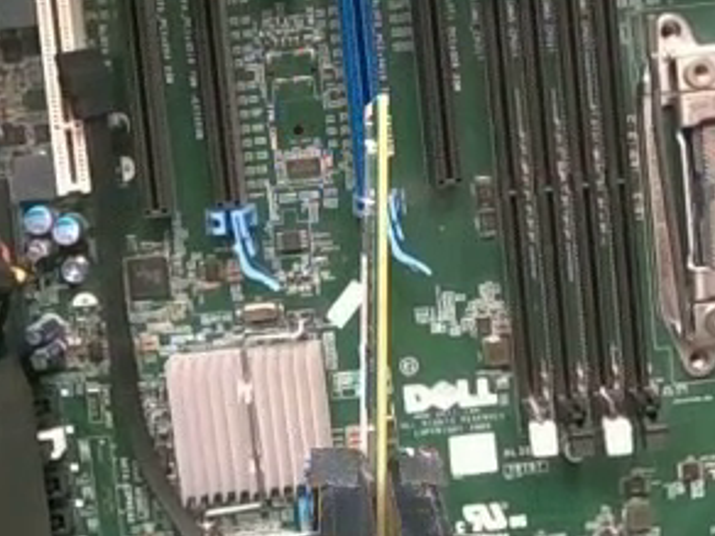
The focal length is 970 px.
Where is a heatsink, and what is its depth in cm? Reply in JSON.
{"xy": [250, 407], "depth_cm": 27.1}
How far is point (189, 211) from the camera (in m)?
0.276
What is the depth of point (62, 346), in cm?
27.8
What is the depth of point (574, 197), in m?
0.271
